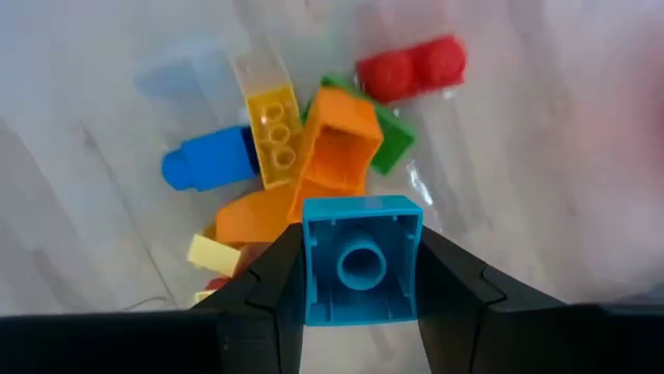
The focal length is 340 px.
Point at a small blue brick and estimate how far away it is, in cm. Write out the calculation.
Location: (211, 162)
Edge pixels: (163, 174), (252, 149)
Span in pixels = √((252 - 163)² + (174 - 149)²) = 92 px
Actual span ≈ 5.8 cm
Depth = focal length · actual span / span in pixels = 340 · 5.8 / 92 = 21.4 cm
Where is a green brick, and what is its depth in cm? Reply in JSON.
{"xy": [397, 134], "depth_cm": 19.8}
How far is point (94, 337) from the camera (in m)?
0.035
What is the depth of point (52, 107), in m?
0.235
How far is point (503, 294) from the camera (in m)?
0.062
